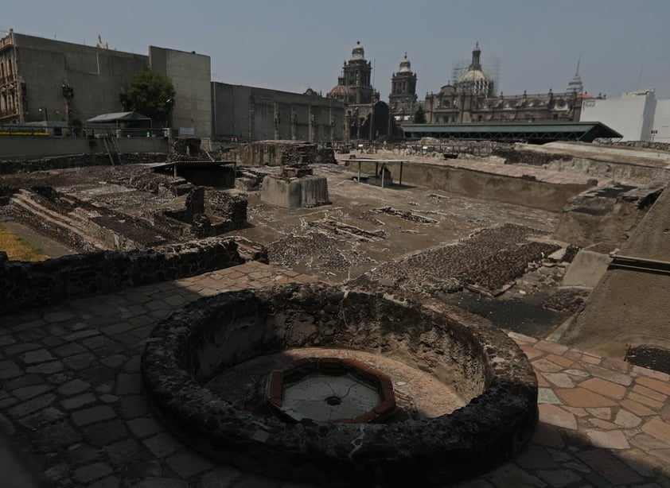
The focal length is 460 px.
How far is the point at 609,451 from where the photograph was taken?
3275 mm

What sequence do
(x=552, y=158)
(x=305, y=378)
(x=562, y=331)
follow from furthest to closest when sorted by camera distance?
(x=552, y=158) > (x=562, y=331) > (x=305, y=378)

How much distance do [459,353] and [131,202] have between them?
14464 mm

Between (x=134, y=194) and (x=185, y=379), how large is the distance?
15.9 metres

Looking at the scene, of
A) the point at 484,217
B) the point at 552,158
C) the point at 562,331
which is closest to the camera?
the point at 562,331

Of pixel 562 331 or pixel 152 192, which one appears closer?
pixel 562 331

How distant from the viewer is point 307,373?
4.91m

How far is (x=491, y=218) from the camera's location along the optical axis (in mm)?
17203

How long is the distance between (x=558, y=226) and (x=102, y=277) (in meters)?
12.7

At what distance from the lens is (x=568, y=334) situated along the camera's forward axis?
6984mm

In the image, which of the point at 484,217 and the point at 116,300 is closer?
the point at 116,300

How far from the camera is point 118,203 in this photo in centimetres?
1589

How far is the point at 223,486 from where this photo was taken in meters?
2.68

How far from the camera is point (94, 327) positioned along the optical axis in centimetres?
473

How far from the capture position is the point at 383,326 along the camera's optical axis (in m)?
5.32

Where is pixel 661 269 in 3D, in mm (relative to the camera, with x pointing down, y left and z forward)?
(341, -4313, 6031)

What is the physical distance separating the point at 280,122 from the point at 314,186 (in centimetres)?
4114

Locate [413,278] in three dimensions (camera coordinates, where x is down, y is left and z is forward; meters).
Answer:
(0.75, -1.71, 9.94)

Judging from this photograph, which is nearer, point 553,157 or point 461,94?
point 553,157

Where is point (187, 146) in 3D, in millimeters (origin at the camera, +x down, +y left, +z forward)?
(-6056, 9170, 28375)

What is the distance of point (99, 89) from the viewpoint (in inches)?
1529

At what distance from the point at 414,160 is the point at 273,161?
8476mm

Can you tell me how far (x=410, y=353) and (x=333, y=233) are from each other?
881 cm
